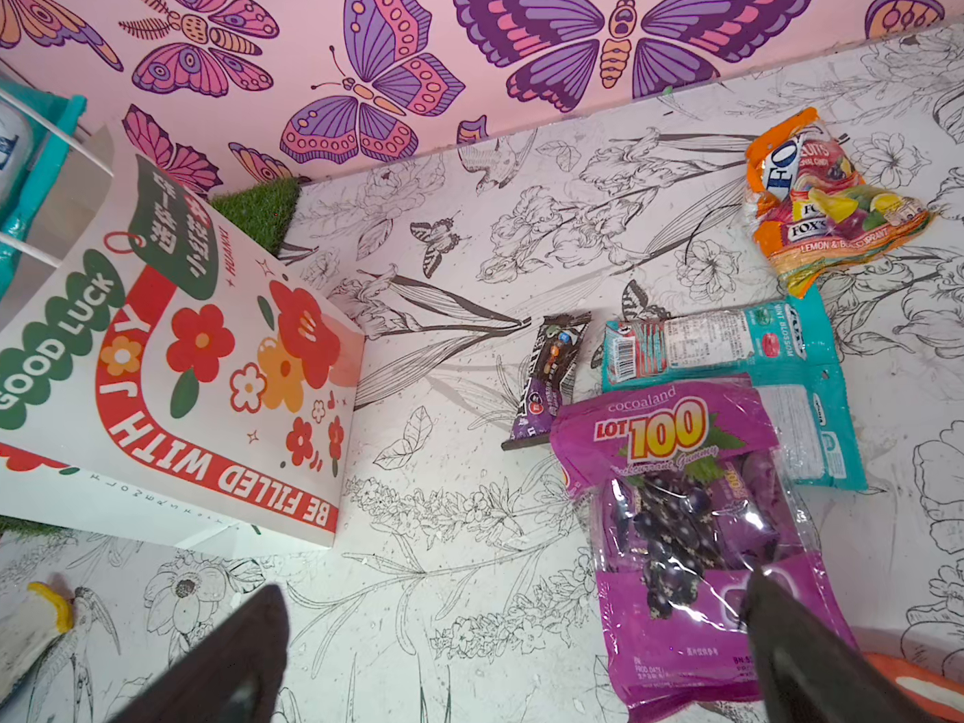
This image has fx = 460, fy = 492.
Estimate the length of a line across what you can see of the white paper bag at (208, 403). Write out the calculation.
Actual span ≈ 25.9 cm
Opposite edges: (43, 283), (340, 500)
Apparent span = √((340 - 43)² + (500 - 283)²) = 368 px
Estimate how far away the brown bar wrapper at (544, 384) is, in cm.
36.9
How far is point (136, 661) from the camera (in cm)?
41.5
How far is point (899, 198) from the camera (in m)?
0.359
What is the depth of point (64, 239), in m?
0.243
